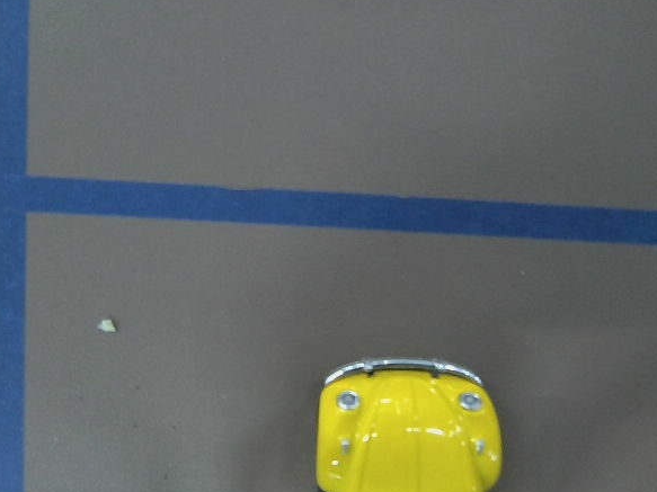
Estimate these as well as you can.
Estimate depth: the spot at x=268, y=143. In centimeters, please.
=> 14.8 cm
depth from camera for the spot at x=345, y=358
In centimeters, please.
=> 15.3 cm
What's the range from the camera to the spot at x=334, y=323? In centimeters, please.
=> 15.2 cm
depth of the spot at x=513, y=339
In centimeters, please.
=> 15.5 cm
